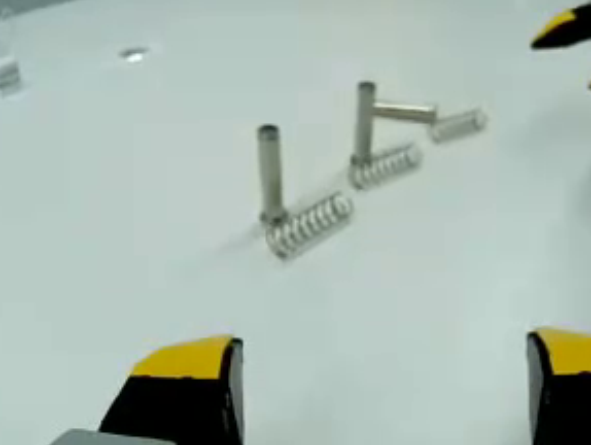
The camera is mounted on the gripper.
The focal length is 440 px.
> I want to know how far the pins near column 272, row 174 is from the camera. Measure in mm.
227 mm
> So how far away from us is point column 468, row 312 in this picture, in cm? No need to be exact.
20 cm
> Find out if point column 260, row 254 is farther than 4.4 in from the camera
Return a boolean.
true
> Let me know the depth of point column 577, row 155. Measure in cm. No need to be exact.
30 cm
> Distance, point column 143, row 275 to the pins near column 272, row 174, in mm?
88 mm
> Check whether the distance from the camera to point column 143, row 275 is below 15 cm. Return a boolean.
false
